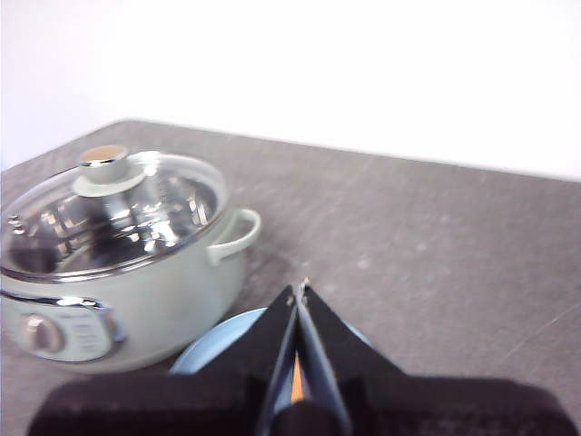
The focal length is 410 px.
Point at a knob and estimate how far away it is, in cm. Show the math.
Pixel: (41, 331)
Edge pixels: (23, 333), (61, 333)
Apparent size = 61 − 23 = 38 px
Real size ≈ 3.3 cm
Depth = focal length × real size ÷ apparent size = 410 × 3.3 ÷ 38 = 35.6 cm
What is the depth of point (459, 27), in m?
0.65
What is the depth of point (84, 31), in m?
0.97
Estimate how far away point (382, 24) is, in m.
0.70
